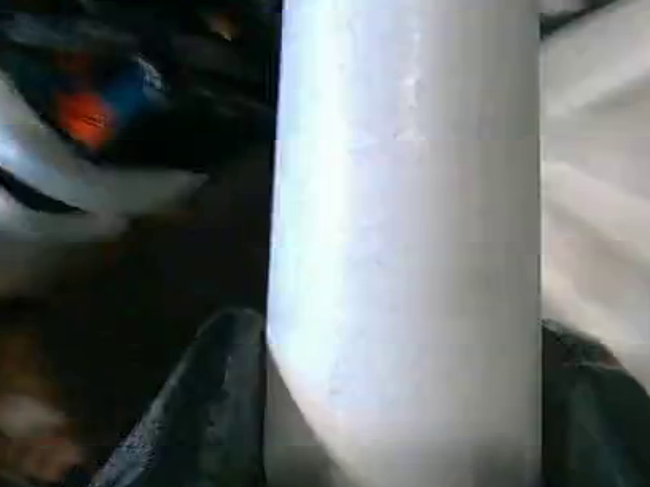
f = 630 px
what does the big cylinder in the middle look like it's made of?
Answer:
It looks like smooth, slightly shiny plastic, though it could be a coated material.
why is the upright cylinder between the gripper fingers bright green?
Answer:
It isn't green, the cylinder between the fingers is white.
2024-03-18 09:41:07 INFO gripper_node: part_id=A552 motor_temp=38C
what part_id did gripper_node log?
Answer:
The logged part_id is A552.
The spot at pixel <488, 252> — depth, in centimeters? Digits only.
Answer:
8.8
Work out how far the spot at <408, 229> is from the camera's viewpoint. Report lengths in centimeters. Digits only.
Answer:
8.7
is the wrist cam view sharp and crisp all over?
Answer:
No, it's blurry.
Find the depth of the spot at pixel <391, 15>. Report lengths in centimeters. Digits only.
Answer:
9.5
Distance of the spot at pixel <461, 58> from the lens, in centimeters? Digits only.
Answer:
9.3
